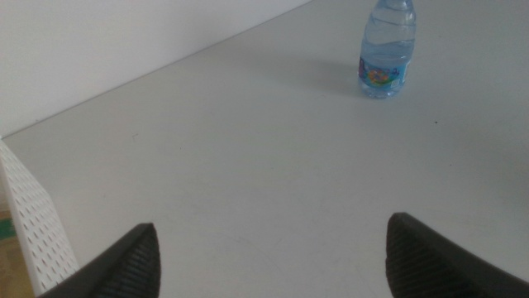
Q1. lateral offset of the bottle seen at 388,41 from the gripper fingers?
[A] left 14.4 centimetres
[B] right 14.4 centimetres
A1. B

Q2. Forward distance along the tool axis, fingertips to the bottle seen at 388,41?
[A] 18.3 centimetres
[B] 36.0 centimetres
A2. B

